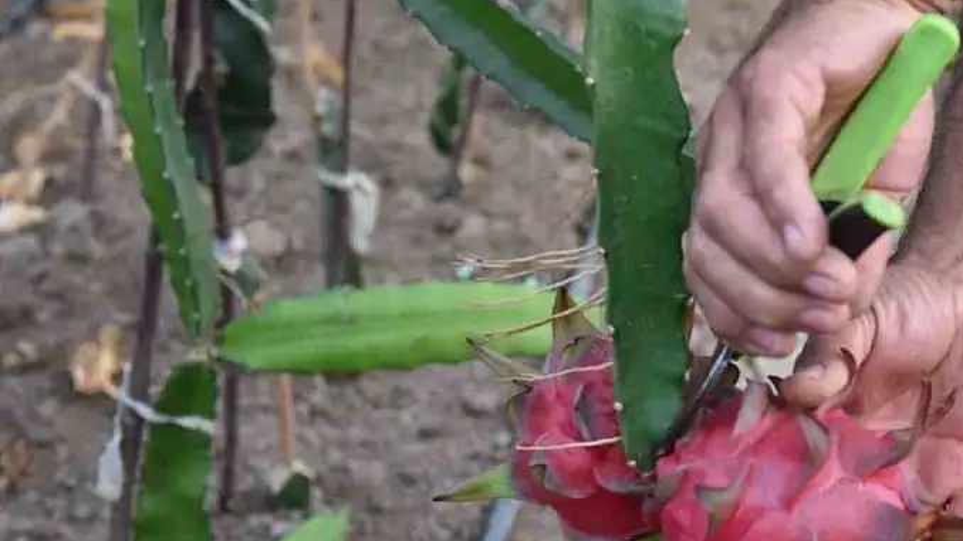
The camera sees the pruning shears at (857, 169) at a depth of 812 millimetres.
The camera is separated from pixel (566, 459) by 845 millimetres.
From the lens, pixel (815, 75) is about 864 millimetres away.
